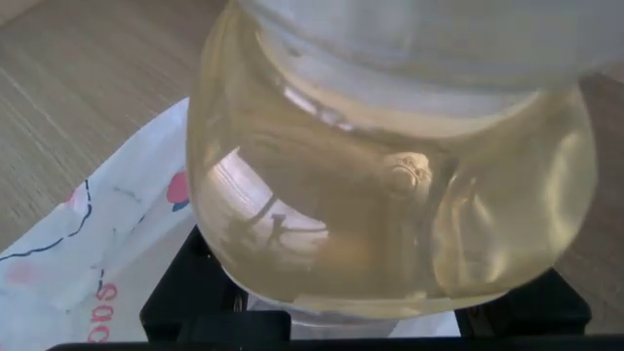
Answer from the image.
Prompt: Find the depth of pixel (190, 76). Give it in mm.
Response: about 276 mm

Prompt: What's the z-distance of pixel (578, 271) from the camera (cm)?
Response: about 20.1 cm

